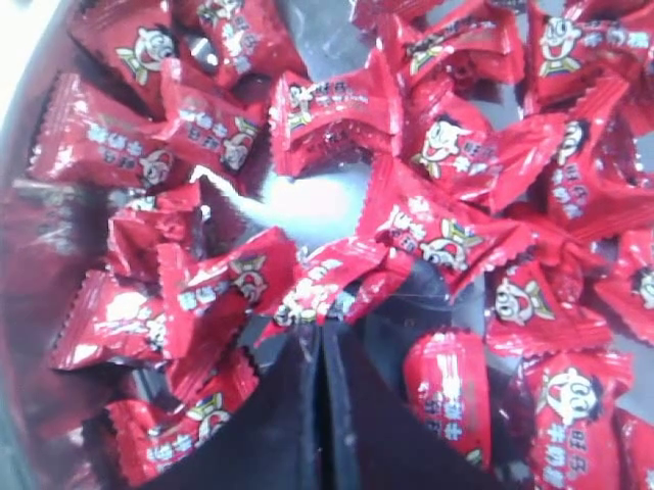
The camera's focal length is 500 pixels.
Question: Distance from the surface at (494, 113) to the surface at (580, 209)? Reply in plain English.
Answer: Straight-line distance, the surface at (580, 209) to the surface at (494, 113): 40 mm.

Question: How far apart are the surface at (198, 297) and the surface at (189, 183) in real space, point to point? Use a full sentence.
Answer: The distance from the surface at (198, 297) to the surface at (189, 183) is 43 mm.

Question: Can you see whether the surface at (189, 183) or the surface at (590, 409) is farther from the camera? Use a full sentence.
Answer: Looking at the surface at (189, 183) and the surface at (590, 409), the one further back is the surface at (189, 183).

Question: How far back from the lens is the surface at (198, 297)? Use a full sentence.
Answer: In camera coordinates, the surface at (198, 297) has a depth of 130 mm.

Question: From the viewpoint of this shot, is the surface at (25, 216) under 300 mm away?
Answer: Yes

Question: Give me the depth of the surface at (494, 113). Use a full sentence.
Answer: Looking through the camera, the surface at (494, 113) is about 149 mm away.

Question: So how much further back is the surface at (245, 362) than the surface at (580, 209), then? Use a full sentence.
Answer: Relative to the camera, the surface at (245, 362) is deeper than the surface at (580, 209) by 22 mm.

